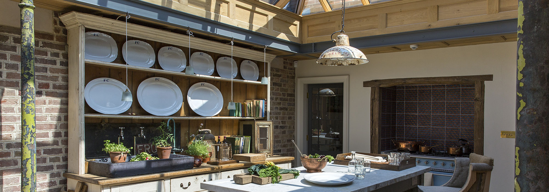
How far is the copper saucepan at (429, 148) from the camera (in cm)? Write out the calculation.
Edge pixels: (419, 146), (441, 145)
Actual size ≈ 34.2 cm
Size in the image = √((441 - 419)² + (146 - 145)²) = 22 px
Focal length ≈ 390 px
Depth = focal length · actual size / size in the image = 390 · 34.2 / 22 = 606.3 cm
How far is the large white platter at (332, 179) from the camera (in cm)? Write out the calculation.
Edge pixels: (303, 177), (354, 179)
Actual size ≈ 39.5 cm
Size in the image = √((354 - 303)² + (179 - 177)²) = 51 px
Depth = focal length · actual size / size in the image = 390 · 39.5 / 51 = 302.1 cm
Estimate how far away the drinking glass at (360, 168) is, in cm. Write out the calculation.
Edge pixels: (359, 158), (360, 179)
Actual size ≈ 17.3 cm
Size in the image = √((360 - 359)² + (179 - 158)²) = 21 px
Depth = focal length · actual size / size in the image = 390 · 17.3 / 21 = 321.3 cm
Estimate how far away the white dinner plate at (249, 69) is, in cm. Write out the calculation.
Edge pixels: (249, 60), (249, 80)
Actual size ≈ 29.0 cm
Size in the image = 80 - 60 = 20 px
Depth = focal length · actual size / size in the image = 390 · 29.0 / 20 = 565.5 cm
